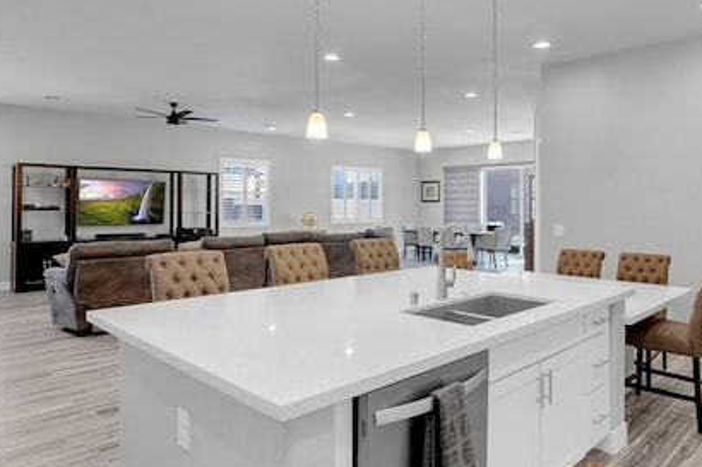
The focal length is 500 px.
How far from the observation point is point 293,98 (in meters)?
7.44

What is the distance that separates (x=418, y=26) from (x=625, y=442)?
11.7 feet

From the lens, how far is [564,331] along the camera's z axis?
2.22 m

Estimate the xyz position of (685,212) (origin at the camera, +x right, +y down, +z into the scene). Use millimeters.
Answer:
(3218, -199, 4401)

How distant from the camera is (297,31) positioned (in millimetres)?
4603

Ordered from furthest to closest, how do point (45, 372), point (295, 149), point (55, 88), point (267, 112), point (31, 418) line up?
point (295, 149) → point (267, 112) → point (55, 88) → point (45, 372) → point (31, 418)

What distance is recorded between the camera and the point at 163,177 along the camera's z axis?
32.8ft

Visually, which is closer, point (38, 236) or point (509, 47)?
point (509, 47)

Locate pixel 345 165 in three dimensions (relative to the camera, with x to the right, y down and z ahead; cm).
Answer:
(-8, -171, 1240)

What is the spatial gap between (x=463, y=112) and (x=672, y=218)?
14.0 ft

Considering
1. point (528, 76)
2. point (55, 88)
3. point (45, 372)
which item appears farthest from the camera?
point (55, 88)

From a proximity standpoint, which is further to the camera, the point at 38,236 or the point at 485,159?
the point at 485,159

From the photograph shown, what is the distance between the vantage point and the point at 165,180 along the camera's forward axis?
9974 millimetres

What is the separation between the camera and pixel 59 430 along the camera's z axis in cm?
337

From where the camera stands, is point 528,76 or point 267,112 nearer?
point 528,76

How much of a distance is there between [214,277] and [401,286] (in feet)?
3.94

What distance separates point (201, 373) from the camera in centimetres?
149

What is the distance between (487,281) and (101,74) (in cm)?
545

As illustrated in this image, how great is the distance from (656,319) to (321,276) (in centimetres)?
245

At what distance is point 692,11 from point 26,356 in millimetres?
6535

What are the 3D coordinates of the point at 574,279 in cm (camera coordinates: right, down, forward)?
(152, 31, 320)

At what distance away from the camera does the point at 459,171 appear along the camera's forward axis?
12890mm

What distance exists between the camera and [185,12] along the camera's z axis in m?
4.26
